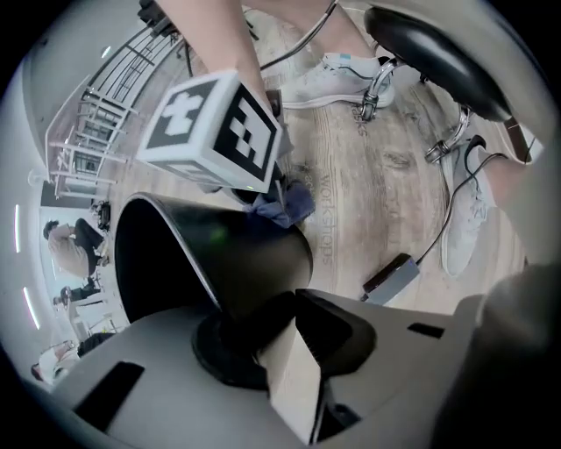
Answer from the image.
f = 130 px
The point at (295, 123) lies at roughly 28.9 centimeters from the camera.
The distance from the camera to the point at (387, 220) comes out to 23.3 centimeters.
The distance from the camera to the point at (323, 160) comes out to 27.1 centimeters.
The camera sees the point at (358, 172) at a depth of 25.0 centimeters.
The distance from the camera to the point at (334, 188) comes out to 26.5 centimeters.
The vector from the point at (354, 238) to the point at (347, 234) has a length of 1.8 centimeters.
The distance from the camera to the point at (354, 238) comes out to 25.2 centimeters.
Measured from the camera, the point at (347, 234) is 25.7 centimeters away.
